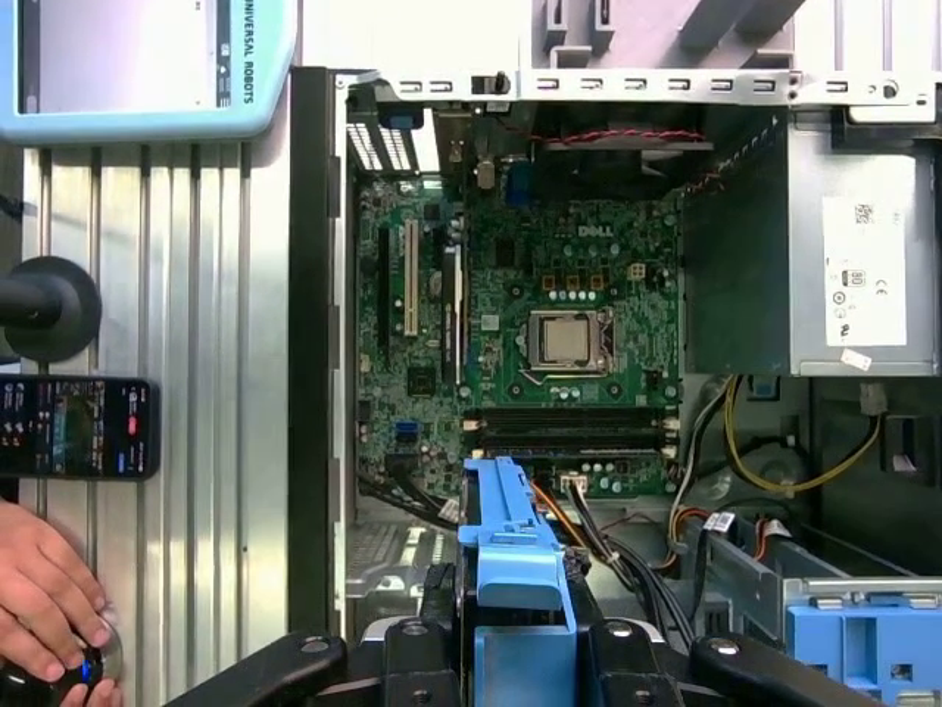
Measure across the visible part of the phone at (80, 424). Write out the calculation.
True span ≈ 7.9 cm
Endpoints: (80, 376), (80, 479)
Apparent span = 479 − 376 = 103 px
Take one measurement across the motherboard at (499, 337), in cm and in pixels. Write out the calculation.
True span ≈ 24.2 cm
Endpoints: (360, 336), (679, 339)
Apparent span = √((679 − 360)² + (339 − 336)²) = 319 px
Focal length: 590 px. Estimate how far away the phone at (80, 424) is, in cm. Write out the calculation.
Depth = focal length × true span / apparent span = 590 × 7.9 / 103 = 45.3 cm
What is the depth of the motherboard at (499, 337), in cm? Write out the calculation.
Depth = focal length × true span / apparent span = 590 × 24.2 / 319 = 44.8 cm
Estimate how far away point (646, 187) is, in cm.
36.6
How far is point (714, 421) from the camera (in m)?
0.448
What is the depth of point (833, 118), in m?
0.303
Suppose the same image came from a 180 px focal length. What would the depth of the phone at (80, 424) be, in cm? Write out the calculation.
Depth = focal length × true span / apparent span = 180 × 7.9 / 103 = 13.8 cm
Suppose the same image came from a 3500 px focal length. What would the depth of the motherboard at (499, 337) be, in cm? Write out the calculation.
Depth = focal length × true span / apparent span = 3500 × 24.2 / 319 = 265.5 cm
